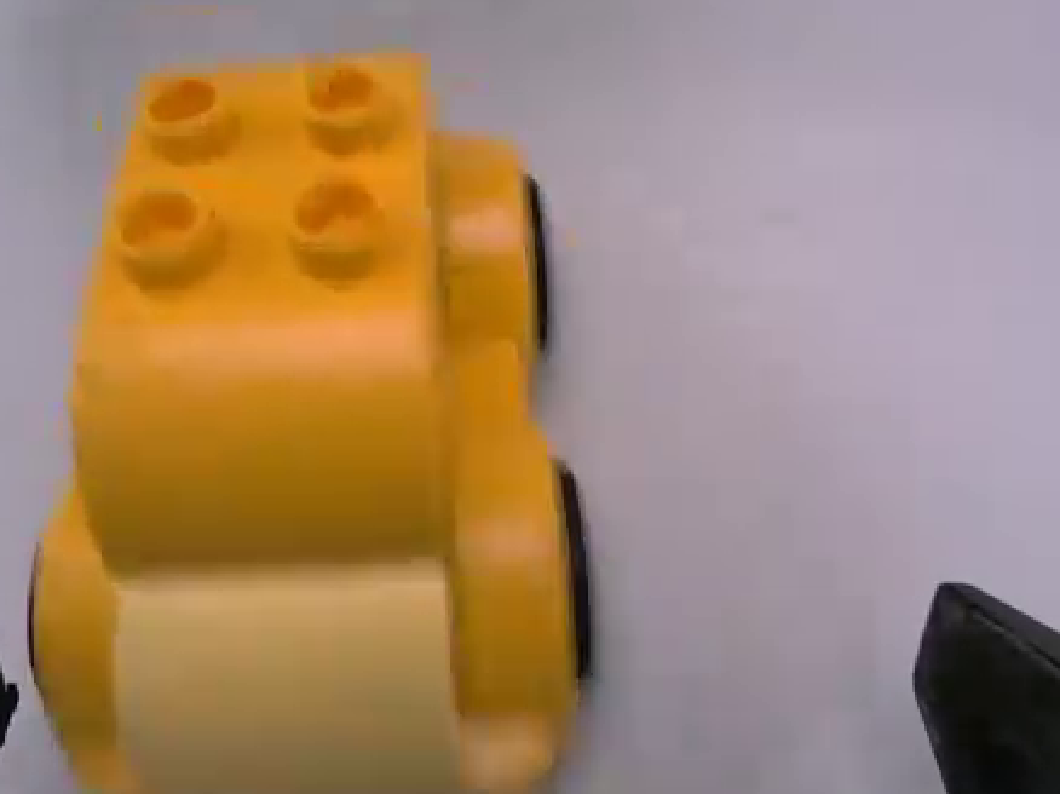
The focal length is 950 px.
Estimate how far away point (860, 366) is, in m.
0.146
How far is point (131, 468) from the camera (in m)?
0.086
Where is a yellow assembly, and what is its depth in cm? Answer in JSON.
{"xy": [313, 582], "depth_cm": 9.2}
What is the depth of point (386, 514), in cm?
8.8
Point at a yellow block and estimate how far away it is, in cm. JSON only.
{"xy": [269, 686], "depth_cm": 9.0}
